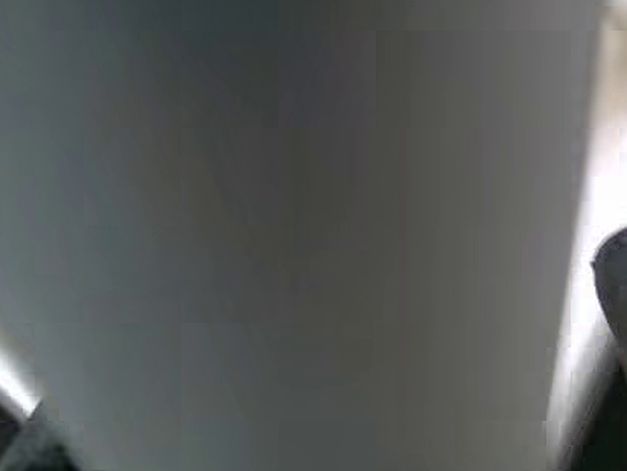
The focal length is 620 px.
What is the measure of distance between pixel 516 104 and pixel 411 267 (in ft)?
0.054

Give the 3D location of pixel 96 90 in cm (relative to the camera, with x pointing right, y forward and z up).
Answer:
(-1.5, 4.5, 1.0)

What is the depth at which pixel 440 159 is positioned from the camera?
0.165ft

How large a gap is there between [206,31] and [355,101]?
12 mm

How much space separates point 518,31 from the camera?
0.047m

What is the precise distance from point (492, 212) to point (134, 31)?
32 millimetres

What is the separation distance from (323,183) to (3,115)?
0.023m

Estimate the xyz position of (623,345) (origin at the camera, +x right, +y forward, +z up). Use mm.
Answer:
(41, 78, -14)

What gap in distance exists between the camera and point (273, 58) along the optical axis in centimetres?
4.7

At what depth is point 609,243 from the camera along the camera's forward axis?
0.085m

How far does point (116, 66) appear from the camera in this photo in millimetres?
44

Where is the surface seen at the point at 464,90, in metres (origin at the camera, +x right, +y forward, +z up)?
(0.012, 0.048, 0.012)

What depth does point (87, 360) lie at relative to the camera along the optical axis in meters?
0.062

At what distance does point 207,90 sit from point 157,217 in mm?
12

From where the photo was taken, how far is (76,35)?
0.042 meters

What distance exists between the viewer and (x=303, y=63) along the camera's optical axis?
4.7 centimetres

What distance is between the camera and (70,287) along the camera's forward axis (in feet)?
0.185
